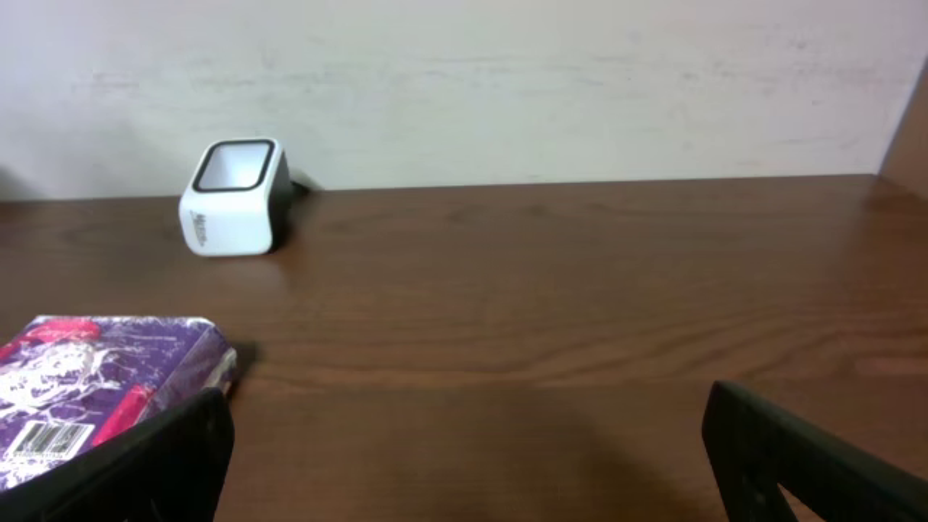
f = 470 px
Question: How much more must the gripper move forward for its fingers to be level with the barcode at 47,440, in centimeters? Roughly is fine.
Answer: 9 cm along the approach axis.

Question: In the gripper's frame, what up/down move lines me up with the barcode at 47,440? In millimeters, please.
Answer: It's 101 mm down in the gripper's frame.

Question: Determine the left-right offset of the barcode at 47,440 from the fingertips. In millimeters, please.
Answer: Something like 199 mm left.

